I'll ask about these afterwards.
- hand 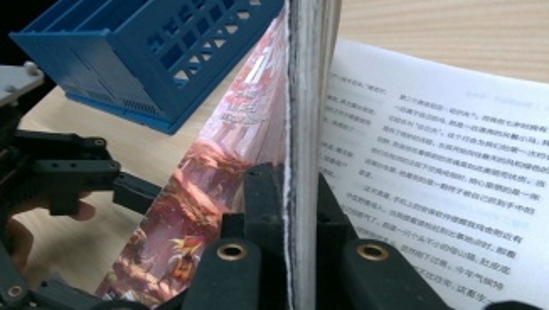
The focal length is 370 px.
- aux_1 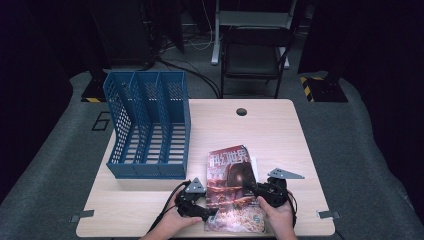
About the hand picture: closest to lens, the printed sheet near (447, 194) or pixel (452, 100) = The printed sheet near (447, 194).
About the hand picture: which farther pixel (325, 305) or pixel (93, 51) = Pixel (93, 51).
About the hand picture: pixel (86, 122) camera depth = 38.3 cm.
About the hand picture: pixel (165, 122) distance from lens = 30.8 cm.
